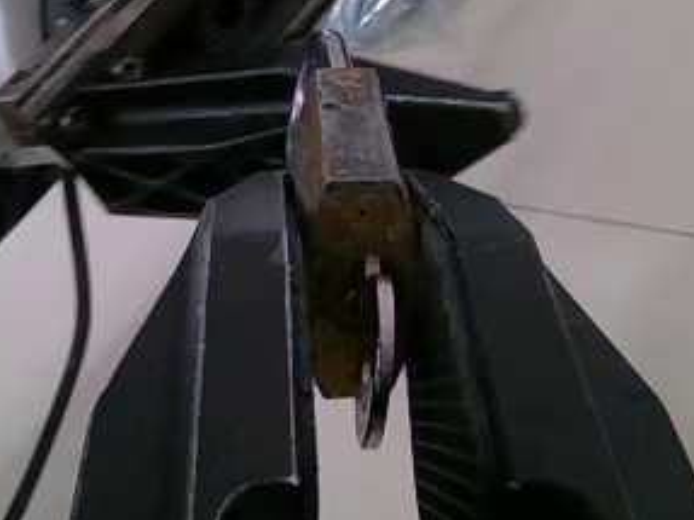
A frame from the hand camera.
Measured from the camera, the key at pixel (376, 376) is 81 millimetres away.
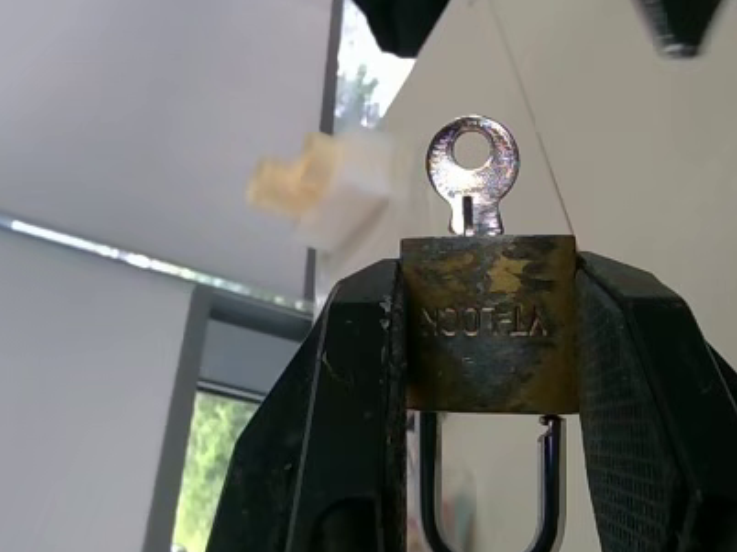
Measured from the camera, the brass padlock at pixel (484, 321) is 94 millimetres away.
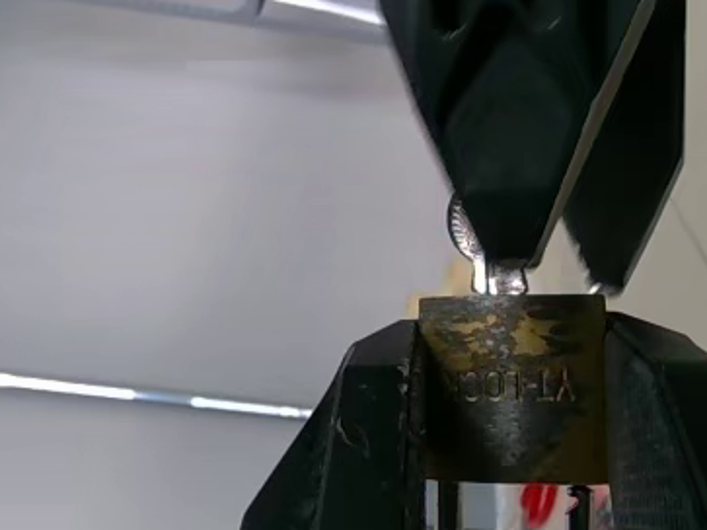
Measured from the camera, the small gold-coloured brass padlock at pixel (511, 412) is 92 millimetres away.
